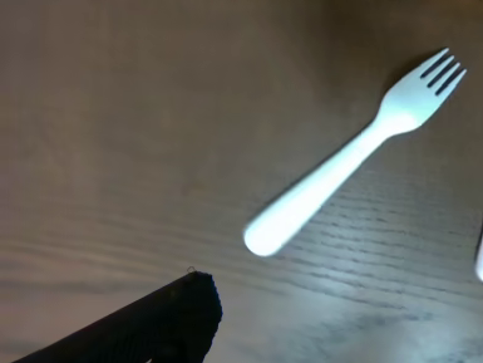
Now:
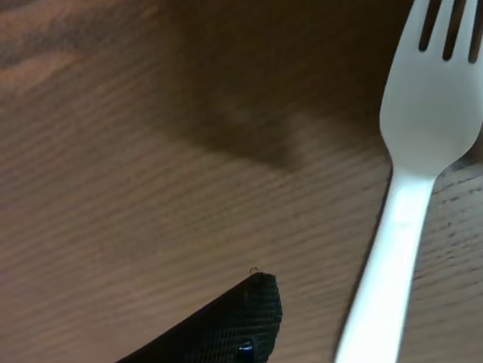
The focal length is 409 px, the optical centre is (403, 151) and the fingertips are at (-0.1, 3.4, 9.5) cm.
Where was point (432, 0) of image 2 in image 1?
[434, 64]
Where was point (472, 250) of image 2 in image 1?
[376, 189]
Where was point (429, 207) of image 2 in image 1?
[378, 148]
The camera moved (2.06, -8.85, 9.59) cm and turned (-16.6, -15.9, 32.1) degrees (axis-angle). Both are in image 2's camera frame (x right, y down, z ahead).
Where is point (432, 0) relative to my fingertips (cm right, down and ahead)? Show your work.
Match in image 1: (434, 64)
Lens distortion: small
With the camera's turn undone = (434, 64) rotated by (16.6, 15.9, -32.1) degrees = (461, -112)
Shift in y = -112 − 0 = -112 px
Pixels from centre = -112 − 151 = -263 px
Depth = (focal length × move down − pixels from centre × move ahead) ÷ shift = (409 × (-8.85) − (-263) × 9.59) ÷ (-112) = (-3619.65 − (-2522.17)) ÷ (-112) = -1097.48 ÷ (-112) = 9.8 cm
Right of the camera = (x − centre x) × depth ÷ focal length = (432 − 403) × 9.8 ÷ 409 = 0.7 cm
Down from the camera = (y − centre y) × depth ÷ focal length = (0 − 151) × 9.8 ÷ 409 = -3.6 cm
Offset = (right, down, depth) − fingertips = (0.7, -3.6, 9.8) − (-0.1, 3.4, 9.5) = (0.8, -7.0, 0.3) cm
Between the fingers? no
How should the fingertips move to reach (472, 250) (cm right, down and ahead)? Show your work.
Match in image 1: (376, 189)
Lens distortion: small
With the camera's turn undone = (376, 189) rotated by (16.6, 15.9, -32.1) degrees = (478, 51)
Shift in y = 51 − 250 = -199 px
Pixels from centre = 51 − 151 = -100 px
Depth = (focal length × move down − pixels from centre × move ahead) ÷ shift = (409 × (-8.85) − (-100) × 9.59) ÷ (-199) = (-3619.65 − (-959)) ÷ (-199) = -2660.65 ÷ (-199) = 13.4 cm
Right of the camera = (x − centre x) × depth ÷ focal length = (472 − 403) × 13.4 ÷ 409 = 2.3 cm
Down from the camera = (y − centre y) × depth ÷ focal length = (250 − 151) × 13.4 ÷ 409 = 3.2 cm
Offset = (right, down, depth) − fingertips = (2.3, 3.2, 13.4) − (-0.1, 3.4, 9.5) = (2.4, -0.2, 3.9) cm
Between the fingers? no
